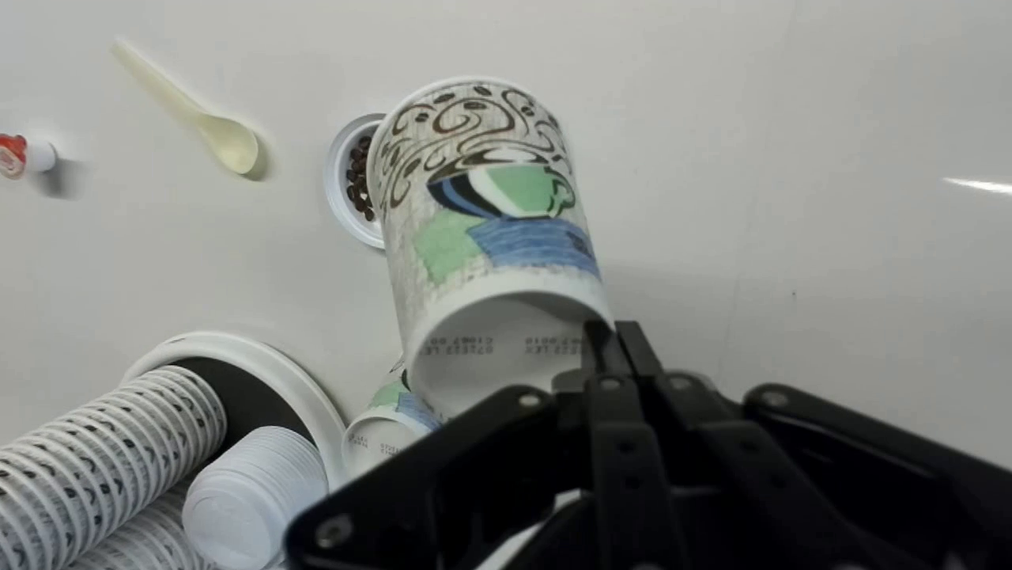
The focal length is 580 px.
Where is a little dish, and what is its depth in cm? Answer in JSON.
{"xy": [338, 175], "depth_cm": 41.7}
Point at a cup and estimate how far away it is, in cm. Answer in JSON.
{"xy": [483, 182], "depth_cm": 17.7}
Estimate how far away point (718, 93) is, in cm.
35.4
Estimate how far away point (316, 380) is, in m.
0.487
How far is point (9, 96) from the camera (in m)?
0.487
